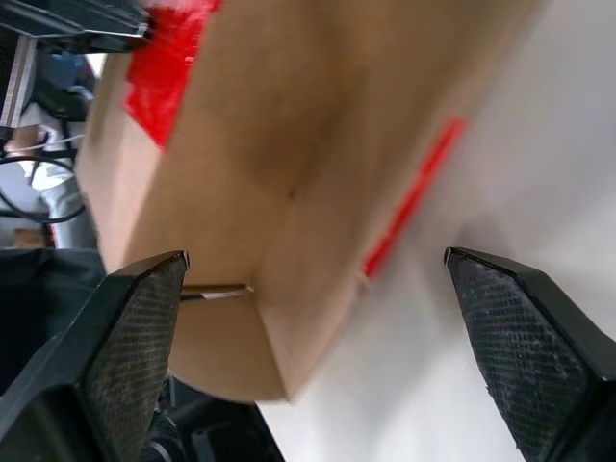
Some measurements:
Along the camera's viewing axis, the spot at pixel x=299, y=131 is 4.9 inches out.
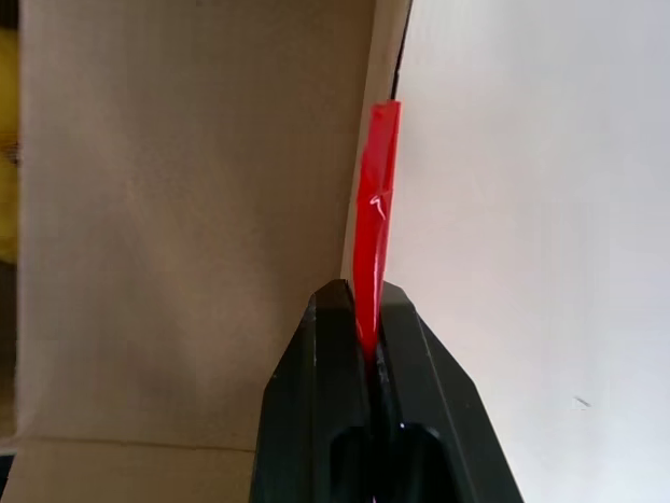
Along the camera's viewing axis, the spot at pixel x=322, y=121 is 4.9 inches out.
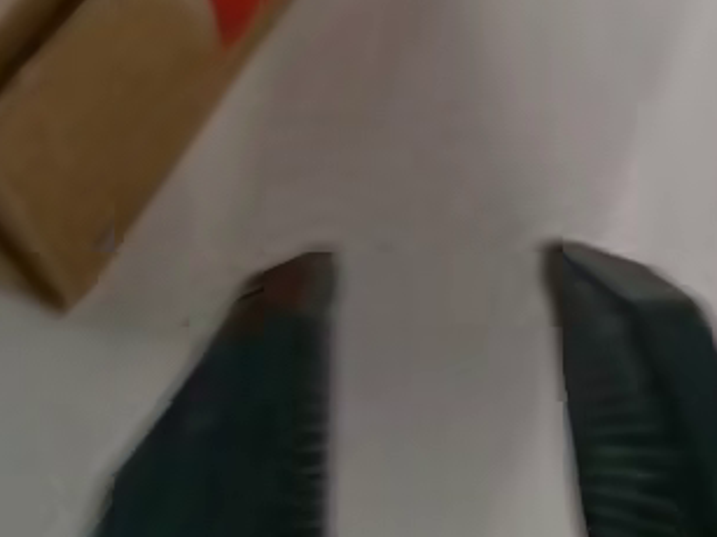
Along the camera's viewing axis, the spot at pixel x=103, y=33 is 6.0 inches out.
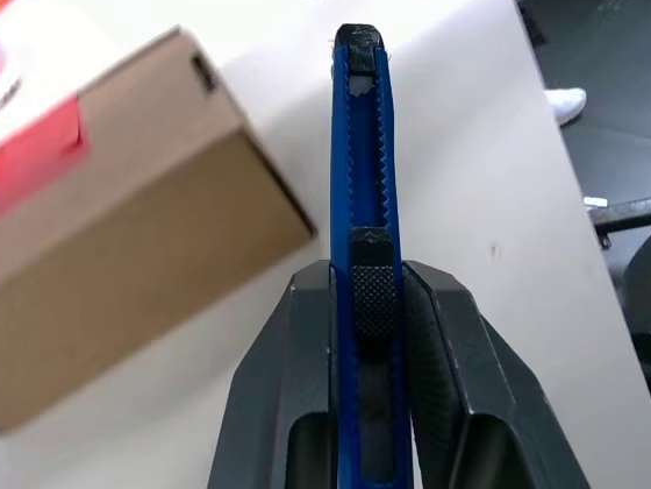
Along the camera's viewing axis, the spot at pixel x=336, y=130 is 4.3 inches out.
